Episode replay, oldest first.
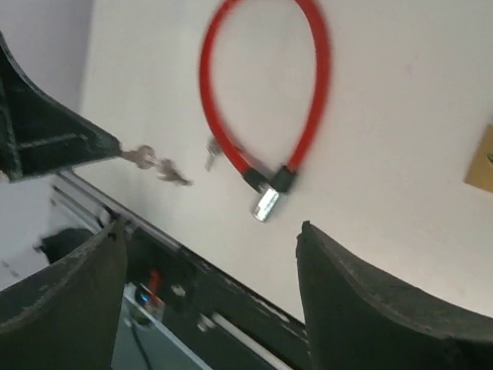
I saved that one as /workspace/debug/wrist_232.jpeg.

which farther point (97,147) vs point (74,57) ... Point (74,57).
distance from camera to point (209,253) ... 53.3 centimeters.
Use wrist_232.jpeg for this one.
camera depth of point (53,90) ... 74.3 centimeters.
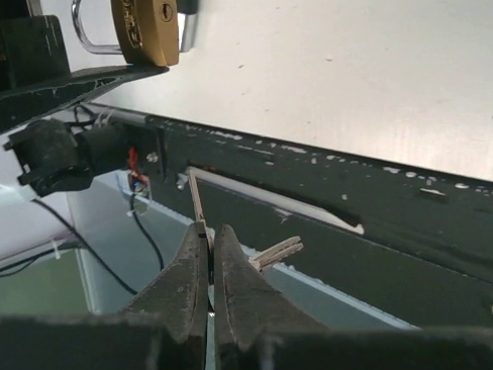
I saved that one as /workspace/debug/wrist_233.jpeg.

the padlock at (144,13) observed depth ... 24.0 centimeters.
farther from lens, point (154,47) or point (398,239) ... Point (398,239).
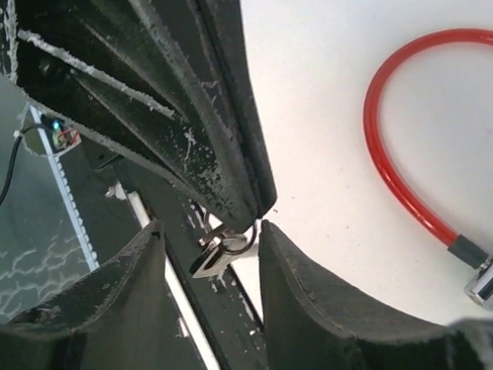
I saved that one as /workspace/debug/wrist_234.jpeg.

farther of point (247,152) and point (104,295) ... Point (247,152).
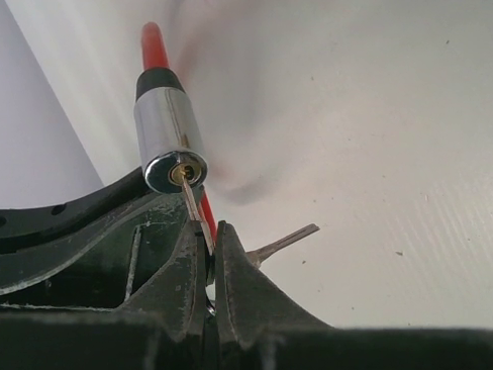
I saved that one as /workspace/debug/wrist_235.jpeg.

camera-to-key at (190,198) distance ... 16.4 centimeters.
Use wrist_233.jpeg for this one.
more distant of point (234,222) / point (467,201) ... Point (234,222).
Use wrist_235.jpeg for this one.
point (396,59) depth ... 19.6 centimeters.
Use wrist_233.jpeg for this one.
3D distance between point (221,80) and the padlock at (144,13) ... 18.8 centimeters.
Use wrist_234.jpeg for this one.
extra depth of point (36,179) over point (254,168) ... 37.5 centimeters.
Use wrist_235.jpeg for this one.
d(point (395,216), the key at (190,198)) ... 12.8 centimeters.
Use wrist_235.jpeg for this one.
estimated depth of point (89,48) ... 50.5 centimeters.
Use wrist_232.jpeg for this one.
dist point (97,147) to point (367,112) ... 23.2 centimeters.
